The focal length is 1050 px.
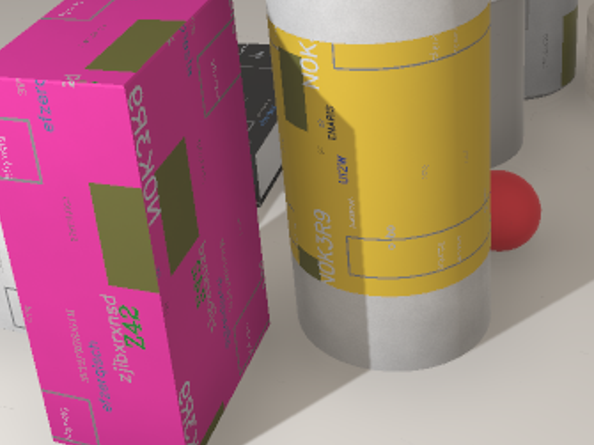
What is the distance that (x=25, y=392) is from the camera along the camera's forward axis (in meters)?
0.47

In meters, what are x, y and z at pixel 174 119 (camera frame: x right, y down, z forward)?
(-0.044, -0.037, 0.375)

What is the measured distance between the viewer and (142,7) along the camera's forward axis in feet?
1.29

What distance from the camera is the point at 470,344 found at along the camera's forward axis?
48.2 centimetres

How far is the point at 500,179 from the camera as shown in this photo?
524 mm

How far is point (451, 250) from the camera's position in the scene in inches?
17.61

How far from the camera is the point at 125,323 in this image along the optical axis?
0.39 m

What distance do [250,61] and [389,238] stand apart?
274 mm

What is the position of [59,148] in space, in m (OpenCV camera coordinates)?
(-0.082, -0.025, 0.357)

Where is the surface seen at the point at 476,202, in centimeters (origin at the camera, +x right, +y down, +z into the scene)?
(7.2, -0.9, 44.7)

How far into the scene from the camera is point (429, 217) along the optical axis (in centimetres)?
43.4

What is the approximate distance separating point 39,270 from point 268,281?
0.537 feet

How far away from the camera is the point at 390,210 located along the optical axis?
429mm

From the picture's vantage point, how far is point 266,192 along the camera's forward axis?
0.60 meters
